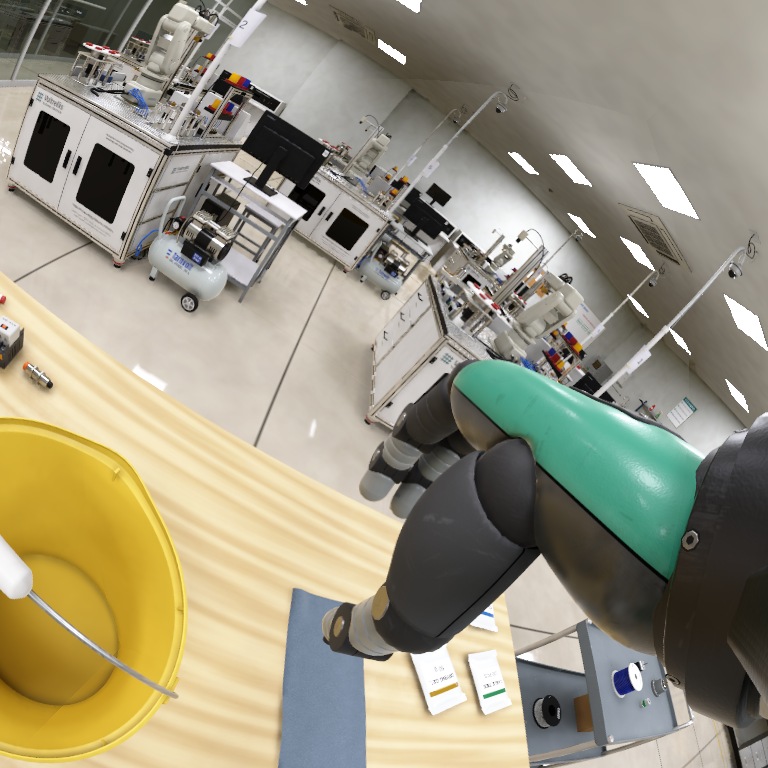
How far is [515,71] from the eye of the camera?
112.89 inches

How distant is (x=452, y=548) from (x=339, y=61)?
30.628 feet

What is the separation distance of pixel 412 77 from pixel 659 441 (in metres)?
8.281

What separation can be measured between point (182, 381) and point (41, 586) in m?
1.599

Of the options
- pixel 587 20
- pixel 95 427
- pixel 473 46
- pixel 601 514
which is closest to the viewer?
pixel 601 514

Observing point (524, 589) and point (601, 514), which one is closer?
point (601, 514)

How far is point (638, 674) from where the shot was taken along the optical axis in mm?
840

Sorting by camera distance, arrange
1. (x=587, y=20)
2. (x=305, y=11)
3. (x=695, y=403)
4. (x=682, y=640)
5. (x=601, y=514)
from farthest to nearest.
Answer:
(x=695, y=403) > (x=305, y=11) > (x=587, y=20) > (x=601, y=514) > (x=682, y=640)

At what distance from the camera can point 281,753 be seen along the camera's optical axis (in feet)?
1.158

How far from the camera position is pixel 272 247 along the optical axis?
2.376 meters

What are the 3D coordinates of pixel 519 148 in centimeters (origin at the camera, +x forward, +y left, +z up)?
(550.7, -230.8, 401.1)

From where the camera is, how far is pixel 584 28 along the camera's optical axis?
1487mm

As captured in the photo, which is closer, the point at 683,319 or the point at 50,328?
the point at 50,328

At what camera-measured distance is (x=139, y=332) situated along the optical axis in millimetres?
1772

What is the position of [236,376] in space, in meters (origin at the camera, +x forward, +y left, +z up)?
(2.080, 0.829, 0.042)

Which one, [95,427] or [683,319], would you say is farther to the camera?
[683,319]

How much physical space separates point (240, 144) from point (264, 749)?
3.228 meters

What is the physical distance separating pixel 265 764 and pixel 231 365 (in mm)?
2019

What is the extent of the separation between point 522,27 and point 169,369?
3469mm

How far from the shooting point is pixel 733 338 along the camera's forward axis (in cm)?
360.8

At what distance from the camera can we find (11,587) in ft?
0.296

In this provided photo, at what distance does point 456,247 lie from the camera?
8.170 metres

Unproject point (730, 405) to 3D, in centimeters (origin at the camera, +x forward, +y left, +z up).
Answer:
(595.3, -737.8, -45.8)
